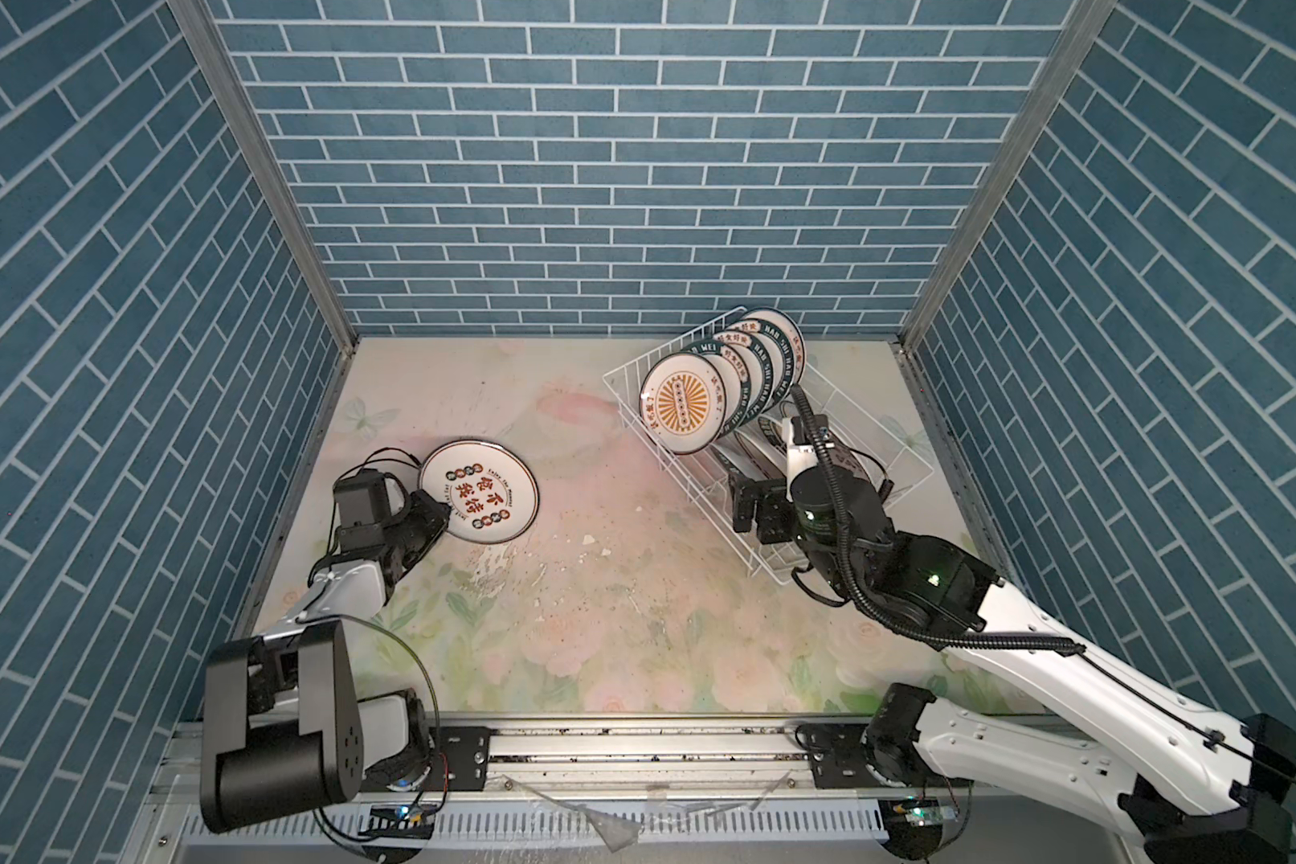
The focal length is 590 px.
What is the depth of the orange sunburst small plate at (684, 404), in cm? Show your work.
Edge pixels: (684, 354), (684, 455)
Physical size ≈ 17.8 cm
Apparent size = 455 − 354 = 101 px
Distance = focal length × physical size ÷ apparent size = 590 × 17.8 ÷ 101 = 104.0 cm
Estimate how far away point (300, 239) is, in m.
1.052
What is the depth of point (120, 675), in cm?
69.1
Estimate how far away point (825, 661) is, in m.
0.837
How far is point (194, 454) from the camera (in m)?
0.803
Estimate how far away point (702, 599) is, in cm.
89.5
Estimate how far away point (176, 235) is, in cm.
77.7
